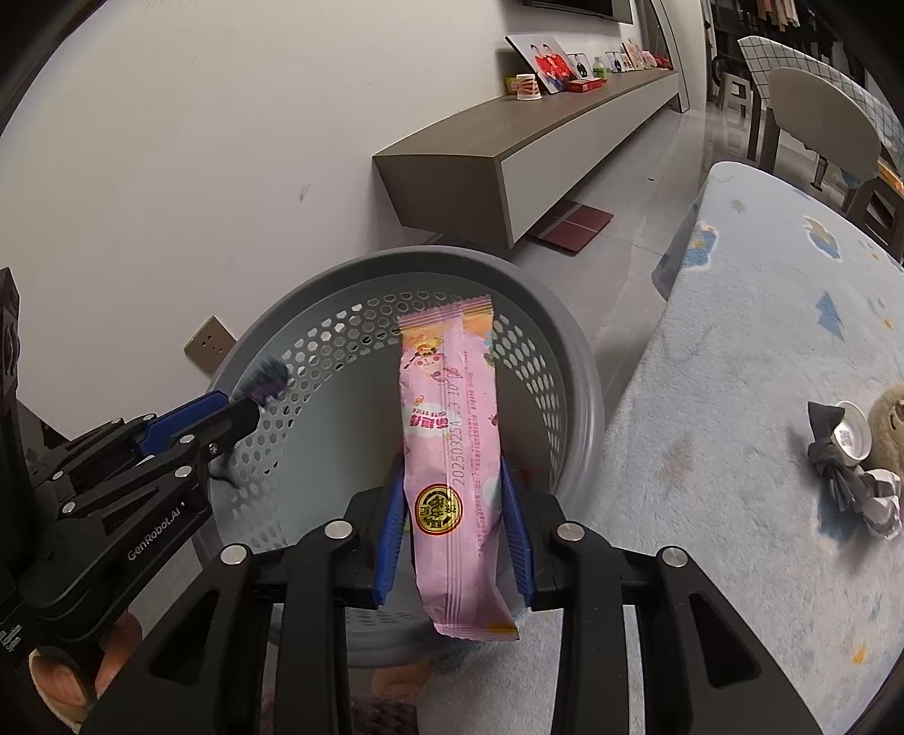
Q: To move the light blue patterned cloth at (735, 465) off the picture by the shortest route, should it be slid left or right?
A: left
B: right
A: B
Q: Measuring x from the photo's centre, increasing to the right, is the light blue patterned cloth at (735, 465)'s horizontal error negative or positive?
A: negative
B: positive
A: B
